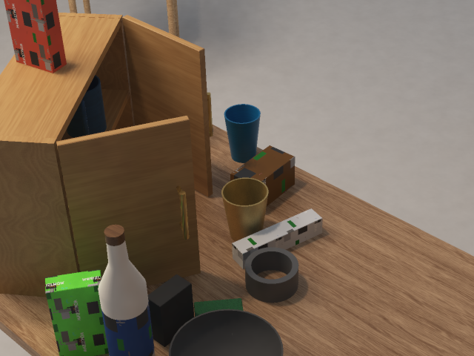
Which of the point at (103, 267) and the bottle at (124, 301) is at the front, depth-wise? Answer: the bottle at (124, 301)
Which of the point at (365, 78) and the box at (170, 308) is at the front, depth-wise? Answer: the box at (170, 308)
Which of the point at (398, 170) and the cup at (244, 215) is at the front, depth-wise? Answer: the cup at (244, 215)
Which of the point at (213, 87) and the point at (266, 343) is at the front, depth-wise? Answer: the point at (266, 343)
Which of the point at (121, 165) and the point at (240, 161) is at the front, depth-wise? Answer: the point at (121, 165)
